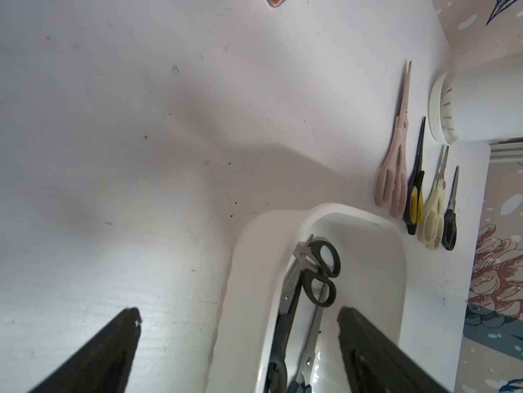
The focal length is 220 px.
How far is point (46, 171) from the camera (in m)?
0.113
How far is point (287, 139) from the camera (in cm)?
20.2
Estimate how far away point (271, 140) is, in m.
0.192
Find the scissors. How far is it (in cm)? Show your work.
Location: (431, 220)
Endpoints: (427, 248), (439, 164)
Size in the image = √((439 − 427)² + (248 − 164)²) = 85 px
Physical size ≈ 15.7 cm
Distance = focal length × physical size ÷ size in the image = 220 × 15.7 ÷ 85 = 40.6 cm
